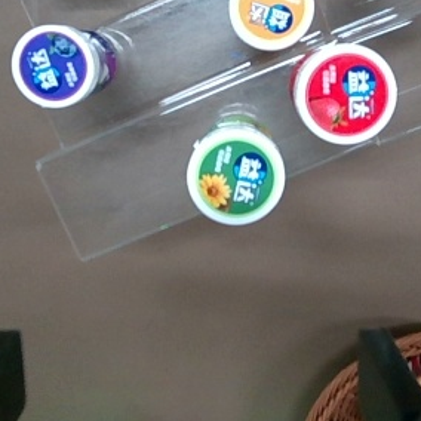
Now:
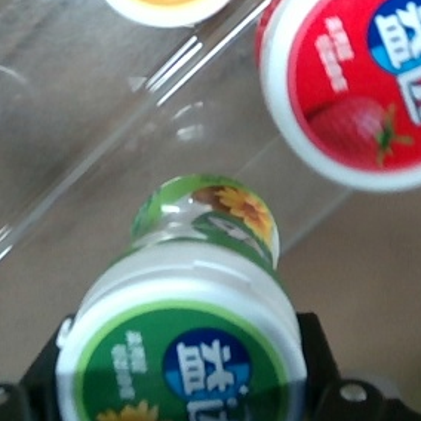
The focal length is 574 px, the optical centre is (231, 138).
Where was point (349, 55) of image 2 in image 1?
[334, 81]
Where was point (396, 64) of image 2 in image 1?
[350, 92]
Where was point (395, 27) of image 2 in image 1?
[355, 77]
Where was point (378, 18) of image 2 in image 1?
[350, 72]
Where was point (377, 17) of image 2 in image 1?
[349, 71]
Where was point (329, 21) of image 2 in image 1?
[331, 66]
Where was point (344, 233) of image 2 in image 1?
[294, 223]
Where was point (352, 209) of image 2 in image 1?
[304, 209]
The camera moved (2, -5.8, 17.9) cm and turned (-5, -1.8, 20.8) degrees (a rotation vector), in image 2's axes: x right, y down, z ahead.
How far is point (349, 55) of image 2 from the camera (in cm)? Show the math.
In image 1: (334, 81)
Lens distortion: small
With the camera's turn undone = (334, 81) rotated by (5, 1.8, -20.8) degrees = (317, -7)
Shift in y = -7 − 55 = -62 px
Pixels from centre = -7 − 138 = -145 px
Depth = (focal length × move down − pixels from centre × move ahead) / shift = (574 × (-5.8) − (-145) × 17.9) / (-62) = (-3329.2 − (-2595.5)) / (-62) = -733.7 / (-62) = 11.8 cm
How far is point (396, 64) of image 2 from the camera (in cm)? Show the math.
In image 1: (350, 92)
Lens distortion: small
With the camera's turn undone = (350, 92) rotated by (5, 1.8, -20.8) degrees = (337, -2)
Shift in y = -2 − 64 = -66 px
Pixels from centre = -2 − 138 = -140 px
Depth = (focal length × move down − pixels from centre × move ahead) / shift = (574 × (-5.8) − (-140) × 17.9) / (-66) = (-3329.2 − (-2506)) / (-66) = -823.2 / (-66) = 12.5 cm
